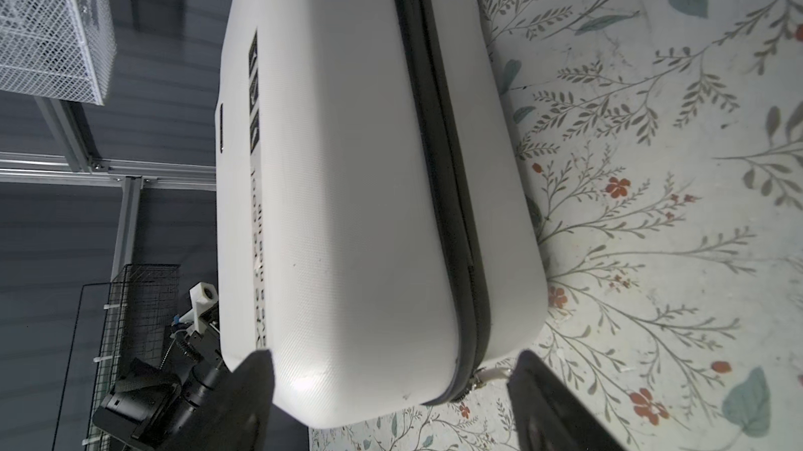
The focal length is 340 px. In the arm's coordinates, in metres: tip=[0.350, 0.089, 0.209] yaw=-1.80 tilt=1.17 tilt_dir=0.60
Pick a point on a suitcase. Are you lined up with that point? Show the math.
Suitcase: pixel (391, 287)
Spot straight below the gripper: (686, 307)
Error right in the picture ≈ -0.069 m
Error up in the picture ≈ 0.014 m
Picture right, in the arm's axes = (cos(yaw), sin(yaw)) = (cos(-1.80), sin(-1.80)) = (-0.227, -0.974)
Picture up, in the arm's axes = (-sin(yaw), cos(yaw)) = (0.974, -0.227)
Move = error right · picture right + error up · picture up = -0.069 · (-0.227, -0.974) + 0.014 · (0.974, -0.227) = (0.029, 0.064) m
New position = tip + move = (0.350, 0.089) + (0.029, 0.064) = (0.379, 0.153) m
Length of the move = √(0.029² + 0.064²) = 0.070 m
Lined up (within 0.02 m)? 0.070 ≥ 0.02, so no
